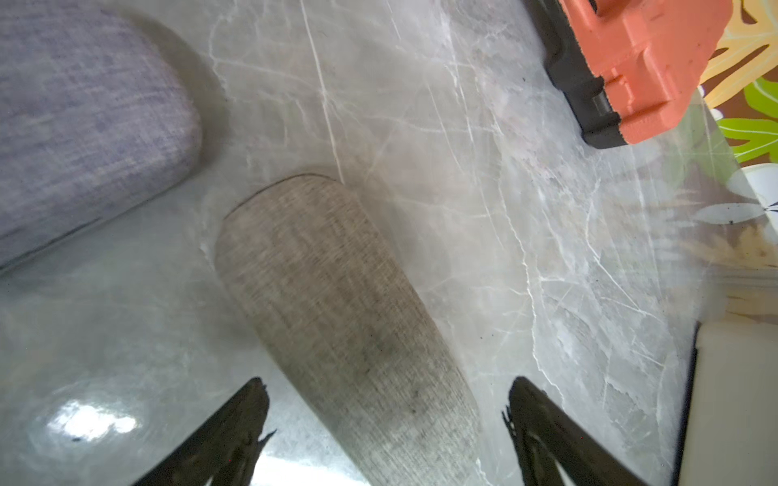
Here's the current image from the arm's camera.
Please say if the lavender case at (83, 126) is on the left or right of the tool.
Left
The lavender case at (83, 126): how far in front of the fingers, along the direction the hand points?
~1.8 centimetres
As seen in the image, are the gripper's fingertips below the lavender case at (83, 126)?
Yes
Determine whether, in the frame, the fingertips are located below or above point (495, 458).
Above
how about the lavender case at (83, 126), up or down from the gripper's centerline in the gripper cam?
Up
